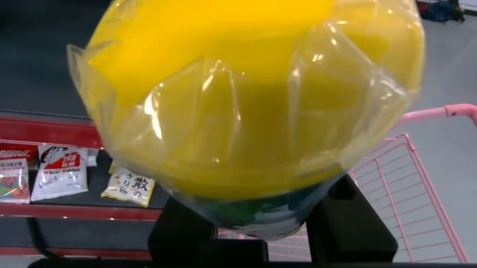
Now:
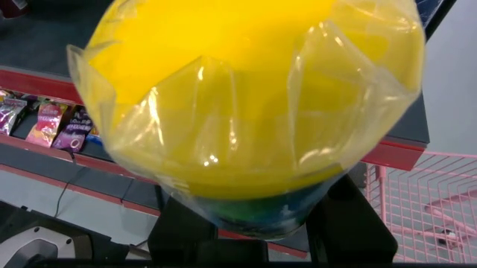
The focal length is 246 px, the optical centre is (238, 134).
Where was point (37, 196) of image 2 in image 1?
out of view
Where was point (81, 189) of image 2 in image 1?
out of view
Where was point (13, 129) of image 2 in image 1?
out of view
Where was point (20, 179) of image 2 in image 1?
out of view
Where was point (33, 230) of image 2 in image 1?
out of view
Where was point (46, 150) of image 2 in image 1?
out of view
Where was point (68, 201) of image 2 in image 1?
out of view
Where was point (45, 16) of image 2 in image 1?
out of view
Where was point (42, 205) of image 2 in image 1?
out of view
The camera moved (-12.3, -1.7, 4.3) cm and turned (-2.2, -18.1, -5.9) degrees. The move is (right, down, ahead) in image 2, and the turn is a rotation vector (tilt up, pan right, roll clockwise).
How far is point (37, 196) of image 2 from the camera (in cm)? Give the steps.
Same point in image 1: out of view, so can't triangulate
Depth by eye: about 125.4 cm
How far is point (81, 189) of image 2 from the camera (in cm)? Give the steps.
Same point in image 1: out of view, so can't triangulate
Depth by eye: about 119.3 cm
